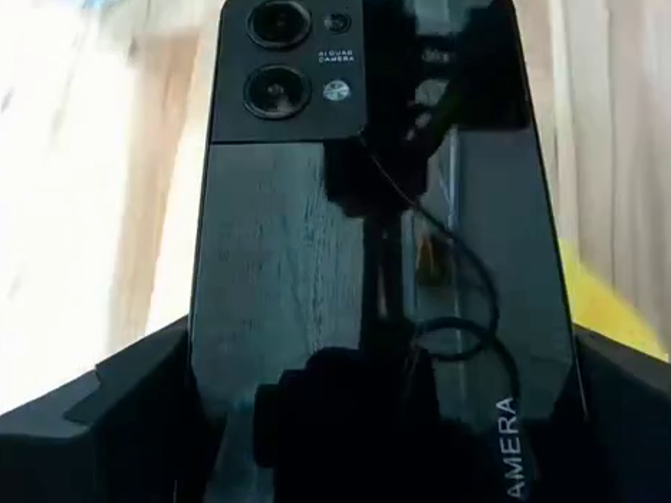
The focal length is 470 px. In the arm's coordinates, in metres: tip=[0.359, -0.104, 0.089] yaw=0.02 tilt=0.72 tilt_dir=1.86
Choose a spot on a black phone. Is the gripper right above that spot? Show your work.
Black phone: at (359, 230)
Going straight down, the gripper lands at: (370, 330)
Offset right in the image ≈ 0.002 m
Offset up in the image ≈ 0.014 m
Image right, in the arm's axes = (cos(yaw), sin(yaw)) = (cos(0.02), sin(0.02)) = (1.000, 0.020)
Image up, in the arm's axes = (-sin(yaw), cos(yaw)) = (-0.020, 1.000)
Move = offset right × image right + offset up × image up = 0.002 × (1.000, 0.020) + 0.014 × (-0.020, 1.000) = (0.002, 0.014) m
New position = tip + move = (0.359, -0.104) + (0.002, 0.014) = (0.361, -0.090) m
Length of the move = √(0.002² + 0.014²) = 0.014 m
Lined up (within 0.02 m)? 0.014 < 0.02, so yes
